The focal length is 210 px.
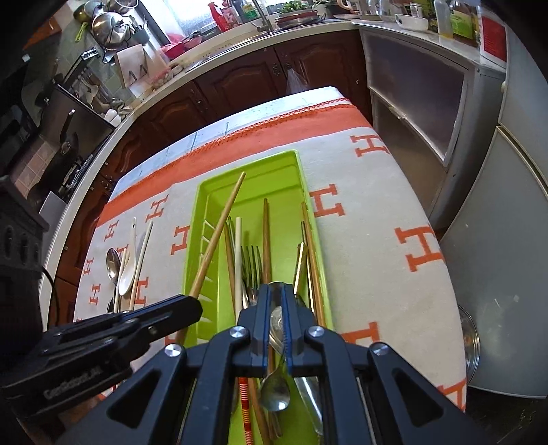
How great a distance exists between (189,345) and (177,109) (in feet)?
3.287

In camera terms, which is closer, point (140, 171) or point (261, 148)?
point (261, 148)

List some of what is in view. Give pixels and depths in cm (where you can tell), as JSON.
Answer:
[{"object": "fork", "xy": [250, 267], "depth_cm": 19.6}, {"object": "metal spoon", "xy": [278, 315]}, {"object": "tray", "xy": [192, 240], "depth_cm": 19.0}]

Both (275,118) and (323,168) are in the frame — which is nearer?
(323,168)

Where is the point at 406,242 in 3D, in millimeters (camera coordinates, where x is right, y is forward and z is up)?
(119, 163, -6)

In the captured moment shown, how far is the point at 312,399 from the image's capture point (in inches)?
4.14

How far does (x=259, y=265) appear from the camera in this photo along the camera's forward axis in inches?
7.83

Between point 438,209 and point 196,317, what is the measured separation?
739mm

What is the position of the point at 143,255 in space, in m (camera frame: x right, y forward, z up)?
(-0.202, 0.278, -0.030)

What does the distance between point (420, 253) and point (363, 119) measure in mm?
223

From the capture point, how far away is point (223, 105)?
0.800 metres

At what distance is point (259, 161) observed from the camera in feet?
0.692

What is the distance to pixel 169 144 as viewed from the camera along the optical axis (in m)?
0.928

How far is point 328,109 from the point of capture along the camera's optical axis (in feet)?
0.980

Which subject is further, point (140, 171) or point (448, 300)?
point (140, 171)

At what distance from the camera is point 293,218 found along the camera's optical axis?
21.4 cm

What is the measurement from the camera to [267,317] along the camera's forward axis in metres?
0.092

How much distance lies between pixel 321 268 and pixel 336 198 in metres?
0.105
